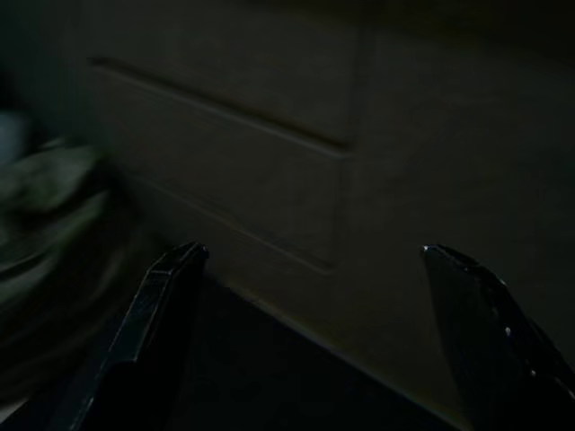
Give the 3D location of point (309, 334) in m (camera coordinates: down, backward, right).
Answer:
(0.286, -0.849, 0.043)

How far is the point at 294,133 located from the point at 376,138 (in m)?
0.111

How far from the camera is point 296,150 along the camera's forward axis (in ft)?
1.568

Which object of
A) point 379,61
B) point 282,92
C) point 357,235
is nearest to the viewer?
point 379,61

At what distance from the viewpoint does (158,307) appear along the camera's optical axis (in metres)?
0.073

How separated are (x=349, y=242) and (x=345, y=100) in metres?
0.226

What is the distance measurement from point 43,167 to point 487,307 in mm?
883

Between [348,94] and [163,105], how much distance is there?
1.081 ft

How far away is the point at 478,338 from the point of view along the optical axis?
3.09 inches

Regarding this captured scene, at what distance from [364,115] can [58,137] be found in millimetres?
822

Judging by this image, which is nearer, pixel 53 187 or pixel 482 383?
pixel 482 383

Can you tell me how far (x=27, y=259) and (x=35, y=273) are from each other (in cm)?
2.9

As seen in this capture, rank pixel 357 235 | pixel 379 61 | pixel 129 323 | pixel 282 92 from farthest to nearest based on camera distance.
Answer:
pixel 357 235
pixel 282 92
pixel 379 61
pixel 129 323

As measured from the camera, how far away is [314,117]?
427 mm

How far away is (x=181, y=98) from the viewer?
543 mm

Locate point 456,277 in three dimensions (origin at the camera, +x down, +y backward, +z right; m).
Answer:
(0.016, -0.090, 0.041)

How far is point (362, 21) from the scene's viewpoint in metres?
0.326

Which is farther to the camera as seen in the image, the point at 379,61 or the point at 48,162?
the point at 48,162

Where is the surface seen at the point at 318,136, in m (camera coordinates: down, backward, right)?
(-0.092, -0.442, 0.033)

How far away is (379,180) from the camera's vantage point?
0.435 m

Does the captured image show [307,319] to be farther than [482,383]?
Yes

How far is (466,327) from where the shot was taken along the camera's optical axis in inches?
3.27

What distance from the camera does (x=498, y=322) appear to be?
72 mm
